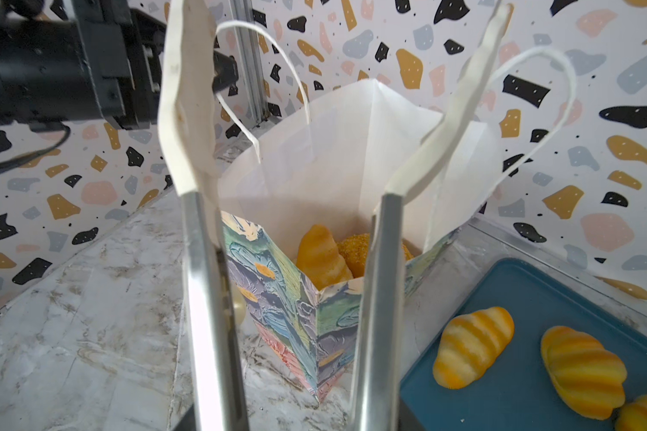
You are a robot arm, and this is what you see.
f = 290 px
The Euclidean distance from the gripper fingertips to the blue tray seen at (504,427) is 37cm.
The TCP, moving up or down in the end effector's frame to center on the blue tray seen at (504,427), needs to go 25cm down.
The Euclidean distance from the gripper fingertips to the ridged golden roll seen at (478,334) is 35cm.
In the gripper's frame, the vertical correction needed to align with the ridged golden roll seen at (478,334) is 18cm down.
